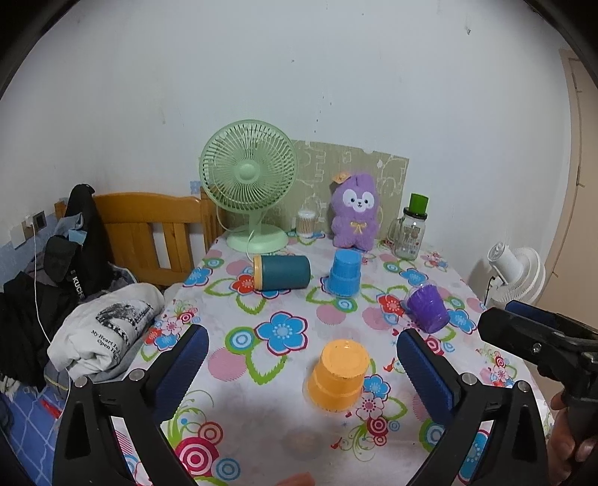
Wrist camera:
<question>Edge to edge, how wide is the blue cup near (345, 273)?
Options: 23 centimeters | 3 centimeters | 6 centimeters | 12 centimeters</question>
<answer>6 centimeters</answer>
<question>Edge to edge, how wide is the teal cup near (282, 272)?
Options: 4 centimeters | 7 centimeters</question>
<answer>7 centimeters</answer>
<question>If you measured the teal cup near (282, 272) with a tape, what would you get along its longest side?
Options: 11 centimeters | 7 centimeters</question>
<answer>11 centimeters</answer>
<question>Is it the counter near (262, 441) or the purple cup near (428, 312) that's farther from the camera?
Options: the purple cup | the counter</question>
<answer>the purple cup</answer>
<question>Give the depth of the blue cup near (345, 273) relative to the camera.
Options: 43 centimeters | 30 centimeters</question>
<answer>43 centimeters</answer>
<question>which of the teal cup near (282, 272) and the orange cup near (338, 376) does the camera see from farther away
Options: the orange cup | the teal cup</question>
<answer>the teal cup</answer>
